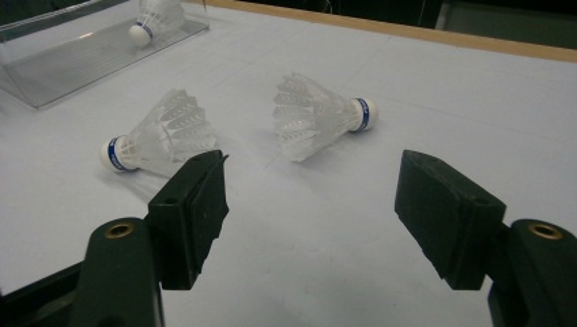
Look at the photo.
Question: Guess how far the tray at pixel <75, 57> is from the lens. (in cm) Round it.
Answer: Somewhere near 38 centimetres.

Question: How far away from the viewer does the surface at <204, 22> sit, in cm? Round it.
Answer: The surface at <204, 22> sits about 43 centimetres away.

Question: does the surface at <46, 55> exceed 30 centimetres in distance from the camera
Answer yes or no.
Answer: yes

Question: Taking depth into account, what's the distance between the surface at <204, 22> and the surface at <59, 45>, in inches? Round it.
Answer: That's roughly 8 inches.

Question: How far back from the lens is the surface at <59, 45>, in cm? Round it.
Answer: About 41 centimetres from the camera.

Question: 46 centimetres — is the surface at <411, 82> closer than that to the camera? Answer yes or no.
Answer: yes

